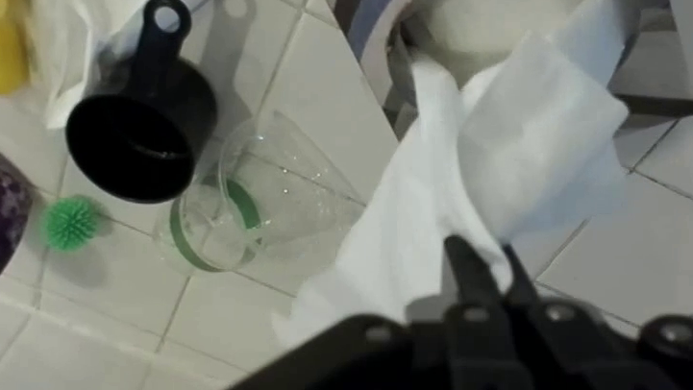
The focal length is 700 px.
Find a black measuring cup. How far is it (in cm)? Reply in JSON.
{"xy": [147, 173], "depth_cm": 45.3}
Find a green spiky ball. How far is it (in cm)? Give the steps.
Location: (70, 218)
Endpoints: (72, 197), (72, 250)
Span in pixels = 250 − 197 = 53 px
True span ≈ 3.8 cm
Depth = focal length × true span / span in pixels = 700 × 3.8 / 53 = 50.2 cm
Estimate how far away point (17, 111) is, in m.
0.484
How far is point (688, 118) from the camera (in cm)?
41.0
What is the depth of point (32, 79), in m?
0.454
